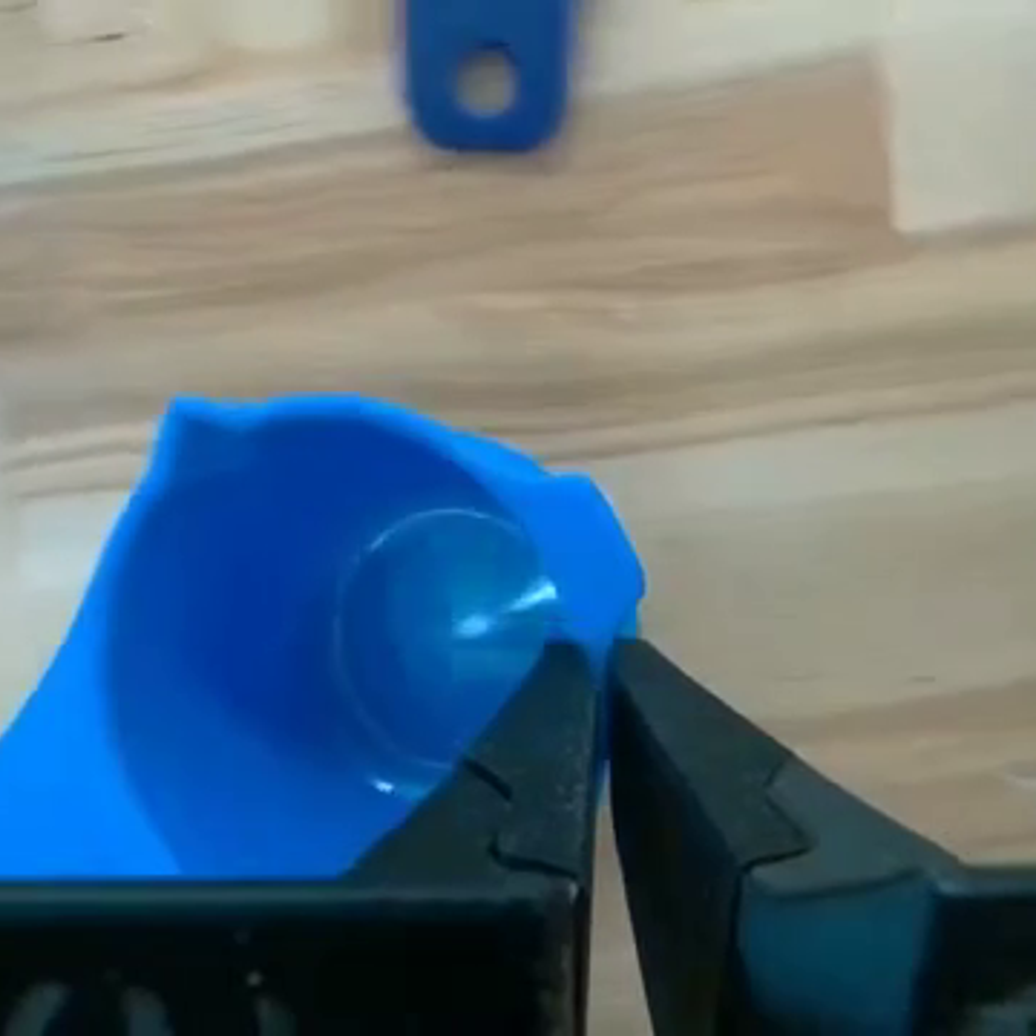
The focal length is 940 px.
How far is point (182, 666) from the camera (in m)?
0.132
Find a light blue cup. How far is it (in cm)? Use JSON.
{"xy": [355, 559], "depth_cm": 14.4}
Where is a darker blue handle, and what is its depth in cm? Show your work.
Pixel: (533, 53)
Edges: (407, 76), (568, 76)
Size in pixels = 568 − 407 = 161 px
True size ≈ 2.8 cm
Distance from the camera = focal length × true size ÷ size in pixels = 940 × 2.8 ÷ 161 = 16.3 cm
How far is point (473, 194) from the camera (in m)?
0.170
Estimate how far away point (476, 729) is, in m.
0.142
